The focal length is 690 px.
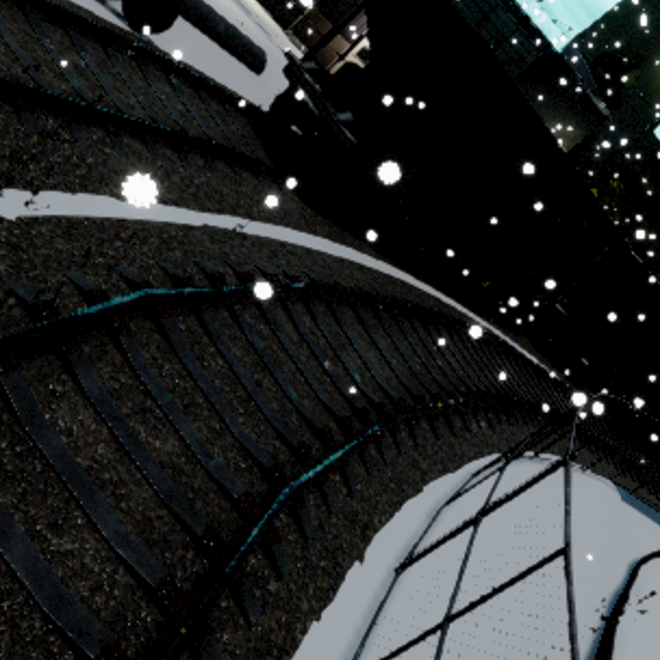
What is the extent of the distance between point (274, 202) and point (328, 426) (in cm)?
294

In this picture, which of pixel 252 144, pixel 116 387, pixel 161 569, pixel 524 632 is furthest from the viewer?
pixel 252 144

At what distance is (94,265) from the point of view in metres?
6.22

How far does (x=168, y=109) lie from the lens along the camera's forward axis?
1031cm

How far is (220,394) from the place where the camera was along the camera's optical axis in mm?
6616

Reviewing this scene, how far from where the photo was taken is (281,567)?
569 cm

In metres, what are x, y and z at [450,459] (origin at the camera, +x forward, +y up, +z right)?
(10.70, -1.84, 1.77)

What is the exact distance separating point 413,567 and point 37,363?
15.2 feet

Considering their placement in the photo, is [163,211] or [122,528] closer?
[122,528]

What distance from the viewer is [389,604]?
22.8ft

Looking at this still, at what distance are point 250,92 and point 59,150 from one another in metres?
9.87

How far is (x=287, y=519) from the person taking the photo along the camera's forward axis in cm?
621

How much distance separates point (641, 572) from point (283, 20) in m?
23.6

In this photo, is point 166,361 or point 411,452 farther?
point 411,452

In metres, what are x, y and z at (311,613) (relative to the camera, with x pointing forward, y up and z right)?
(5.88, -2.21, -0.16)

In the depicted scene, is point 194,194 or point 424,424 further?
point 424,424

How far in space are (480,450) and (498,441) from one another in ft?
4.14

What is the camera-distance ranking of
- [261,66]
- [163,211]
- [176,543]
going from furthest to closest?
[261,66] → [163,211] → [176,543]

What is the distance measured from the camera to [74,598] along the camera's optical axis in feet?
13.3

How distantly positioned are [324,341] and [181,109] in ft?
15.1

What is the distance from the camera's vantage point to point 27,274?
541cm

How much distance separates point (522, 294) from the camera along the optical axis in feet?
69.3

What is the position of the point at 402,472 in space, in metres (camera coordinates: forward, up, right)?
(8.95, -1.70, 0.88)
